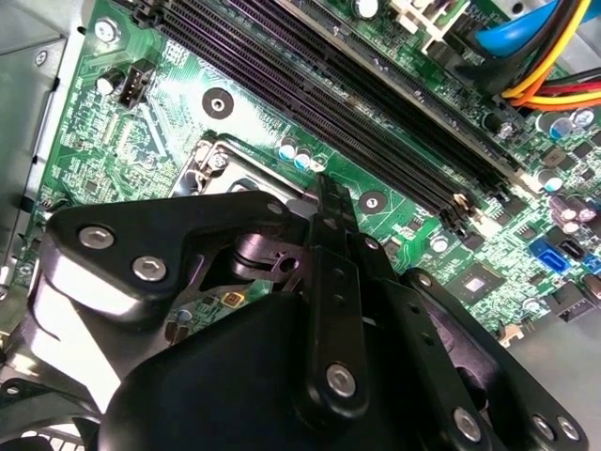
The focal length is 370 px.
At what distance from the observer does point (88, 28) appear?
127 mm

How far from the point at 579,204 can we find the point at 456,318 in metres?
0.09

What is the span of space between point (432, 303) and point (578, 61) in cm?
10.6

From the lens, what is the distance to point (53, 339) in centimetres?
7.5

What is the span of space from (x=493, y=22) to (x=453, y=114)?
0.102 feet

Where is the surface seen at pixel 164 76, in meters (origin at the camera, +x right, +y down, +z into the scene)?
(-0.049, -0.054, 0.136)

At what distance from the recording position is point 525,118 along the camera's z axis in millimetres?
115

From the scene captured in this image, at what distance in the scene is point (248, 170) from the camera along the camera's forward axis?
15.3cm

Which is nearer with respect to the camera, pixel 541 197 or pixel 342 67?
pixel 342 67

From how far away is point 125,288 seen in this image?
0.07 m

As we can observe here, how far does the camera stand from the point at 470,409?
0.234 feet

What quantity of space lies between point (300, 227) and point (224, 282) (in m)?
0.03

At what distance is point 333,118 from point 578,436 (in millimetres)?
114

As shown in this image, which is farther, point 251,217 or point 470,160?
point 470,160

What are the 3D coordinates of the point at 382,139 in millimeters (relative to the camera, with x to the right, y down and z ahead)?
(32, -31, 141)

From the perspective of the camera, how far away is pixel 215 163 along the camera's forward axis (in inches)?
5.99

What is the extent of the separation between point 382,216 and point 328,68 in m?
0.07

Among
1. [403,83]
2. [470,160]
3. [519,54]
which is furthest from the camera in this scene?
[470,160]

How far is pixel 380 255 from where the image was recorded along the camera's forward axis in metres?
0.13

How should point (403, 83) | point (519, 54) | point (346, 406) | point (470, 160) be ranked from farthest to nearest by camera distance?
point (470, 160), point (403, 83), point (519, 54), point (346, 406)

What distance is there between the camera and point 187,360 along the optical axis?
62 mm

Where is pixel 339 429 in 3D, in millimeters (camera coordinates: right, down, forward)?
(7, 34, 61)

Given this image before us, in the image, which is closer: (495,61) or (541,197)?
(495,61)
